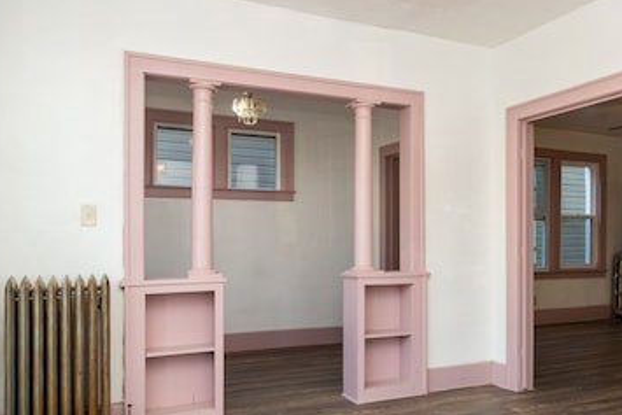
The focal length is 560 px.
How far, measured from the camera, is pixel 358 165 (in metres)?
4.15

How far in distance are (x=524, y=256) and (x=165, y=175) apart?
3514 millimetres

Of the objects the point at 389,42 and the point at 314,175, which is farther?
the point at 314,175

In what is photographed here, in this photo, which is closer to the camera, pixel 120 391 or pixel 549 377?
pixel 120 391

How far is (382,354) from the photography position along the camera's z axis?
4.17 metres

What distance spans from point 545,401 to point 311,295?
2.98 metres

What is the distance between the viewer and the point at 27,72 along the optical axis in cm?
321

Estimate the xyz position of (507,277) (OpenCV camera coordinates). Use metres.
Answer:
(1.53, 0.55, 4.24)

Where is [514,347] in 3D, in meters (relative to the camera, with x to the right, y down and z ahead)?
(1.55, 1.07, 4.10)

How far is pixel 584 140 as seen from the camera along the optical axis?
7.77 m

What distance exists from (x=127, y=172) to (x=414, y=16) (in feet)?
7.10

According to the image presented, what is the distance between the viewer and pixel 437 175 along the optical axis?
4247 mm

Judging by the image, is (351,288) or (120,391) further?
(351,288)

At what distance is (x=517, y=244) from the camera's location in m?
4.18

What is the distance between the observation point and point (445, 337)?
4.19m

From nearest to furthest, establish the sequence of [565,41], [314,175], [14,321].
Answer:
1. [14,321]
2. [565,41]
3. [314,175]

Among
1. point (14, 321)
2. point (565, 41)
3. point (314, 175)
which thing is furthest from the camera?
point (314, 175)

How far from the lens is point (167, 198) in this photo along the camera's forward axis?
567 centimetres

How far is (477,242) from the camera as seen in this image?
14.3ft

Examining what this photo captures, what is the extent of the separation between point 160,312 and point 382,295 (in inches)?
64.7

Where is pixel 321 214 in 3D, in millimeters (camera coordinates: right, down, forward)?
(131, 93, 6291)

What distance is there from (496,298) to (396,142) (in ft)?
8.70

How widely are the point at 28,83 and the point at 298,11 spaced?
1.72m
